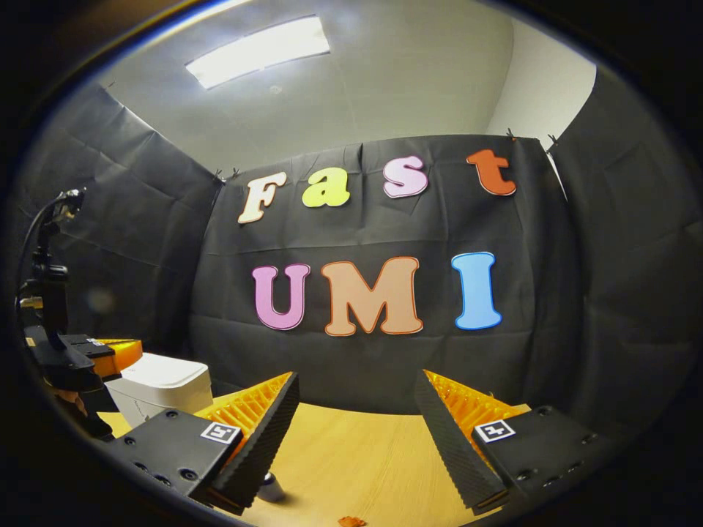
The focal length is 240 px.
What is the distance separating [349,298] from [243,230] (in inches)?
31.06

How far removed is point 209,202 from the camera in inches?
56.90

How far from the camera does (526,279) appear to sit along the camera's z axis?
676 mm

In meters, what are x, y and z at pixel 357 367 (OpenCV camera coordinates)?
(0.023, 0.422, 0.792)

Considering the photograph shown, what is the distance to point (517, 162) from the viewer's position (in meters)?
0.821

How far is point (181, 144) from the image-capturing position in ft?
5.987

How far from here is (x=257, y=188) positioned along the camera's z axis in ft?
4.535

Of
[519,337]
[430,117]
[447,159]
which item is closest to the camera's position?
[519,337]

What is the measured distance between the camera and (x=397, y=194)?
100.3cm

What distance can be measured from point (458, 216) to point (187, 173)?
1.608m

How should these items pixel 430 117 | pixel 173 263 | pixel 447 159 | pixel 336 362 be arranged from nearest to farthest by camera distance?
pixel 336 362 → pixel 447 159 → pixel 173 263 → pixel 430 117

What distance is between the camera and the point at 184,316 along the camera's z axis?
3.733 ft

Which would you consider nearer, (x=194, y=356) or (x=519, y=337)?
(x=519, y=337)

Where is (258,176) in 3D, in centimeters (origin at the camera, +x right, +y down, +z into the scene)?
(-61.4, -67.2, 143.8)

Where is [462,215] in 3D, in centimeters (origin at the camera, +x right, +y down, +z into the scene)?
(42.5, -21.9, 85.0)

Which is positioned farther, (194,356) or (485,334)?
(194,356)

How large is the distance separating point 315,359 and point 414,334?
15.44 inches

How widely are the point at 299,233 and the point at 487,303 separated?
2.780ft

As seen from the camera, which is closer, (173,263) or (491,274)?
(491,274)

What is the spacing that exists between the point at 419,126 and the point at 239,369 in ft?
9.619

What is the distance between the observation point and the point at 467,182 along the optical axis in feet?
2.922

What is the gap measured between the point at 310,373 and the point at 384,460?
515 mm

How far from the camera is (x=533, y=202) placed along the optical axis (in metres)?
0.732
